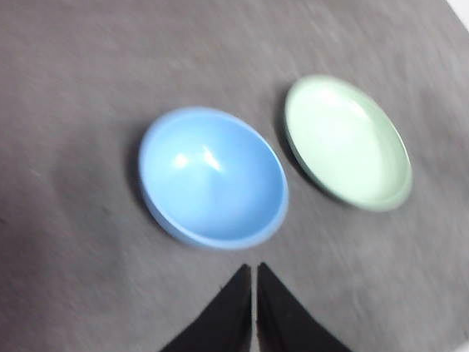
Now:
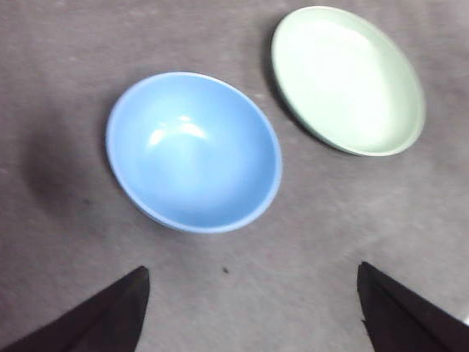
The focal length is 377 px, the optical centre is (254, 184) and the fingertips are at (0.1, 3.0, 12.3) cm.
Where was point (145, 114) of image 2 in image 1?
[173, 142]
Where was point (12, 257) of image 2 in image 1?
[28, 250]
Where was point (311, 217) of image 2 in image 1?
[305, 253]
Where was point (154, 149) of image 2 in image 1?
[177, 172]
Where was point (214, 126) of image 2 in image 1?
[230, 160]
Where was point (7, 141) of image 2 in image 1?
[44, 148]
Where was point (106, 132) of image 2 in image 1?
[139, 150]
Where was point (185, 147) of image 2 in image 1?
[203, 176]
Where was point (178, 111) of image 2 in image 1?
[201, 144]
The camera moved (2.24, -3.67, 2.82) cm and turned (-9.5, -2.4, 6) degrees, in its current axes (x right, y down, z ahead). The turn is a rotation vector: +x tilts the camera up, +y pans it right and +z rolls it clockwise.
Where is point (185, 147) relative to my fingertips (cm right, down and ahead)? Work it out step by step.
Same point in image 1: (203, 176)
Lens distortion: small
With the camera's turn undone = (203, 176) rotated by (9.5, 2.4, -6) degrees = (214, 118)
Parallax in x = 214 - 185 = 29 px
Pixels from centre = 214 - 254 = -40 px
Depth = (focal length * move right - pixels from centre * move ahead) / parallax = (377 * 2.24 - (-40) * 2.82) / 29 = (844.48 - (-112.8)) / 29 = 957.28 / 29 = 33.0 cm
Right of the camera = (x - centre x) * depth / focal length = (185 - 254) * 33.0 / 377 = -6.0 cm
Down from the camera = (y - centre y) * depth / focal length = (147 - 184) * 33.0 / 377 = -3.2 cm
From the fingertips = (right, down, depth) - fingertips = (-6.0, -3.2, 33.0) - (0.1, 3.0, 12.3) = (-6.1, -6.2, 20.7) cm
Between the fingers? no
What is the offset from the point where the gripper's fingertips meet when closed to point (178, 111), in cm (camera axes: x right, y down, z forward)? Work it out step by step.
Same point in image 1: (201, 144)
Lens distortion: small
With the camera's turn undone = (201, 144) rotated by (9.5, 2.4, -6) degrees = (208, 85)
Parallax in x = 208 - 178 = 30 px
Pixels from centre = 208 - 254 = -46 px
Depth = (focal length * move right - pixels from centre * move ahead) / parallax = (377 * 2.24 - (-46) * 2.82) / 30 = (844.48 - (-129.72)) / 30 = 974.2 / 30 = 32.5 cm
Right of the camera = (x - centre x) * depth / focal length = (178 - 254) * 32.5 / 377 = -6.6 cm
Down from the camera = (y - centre y) * depth / focal length = (111 - 184) * 32.5 / 377 = -6.3 cm
From the fingertips = (right, down, depth) - fingertips = (-6.6, -6.3, 32.5) - (0.1, 3.0, 12.3) = (-6.7, -9.3, 20.2) cm
Between the fingers? no
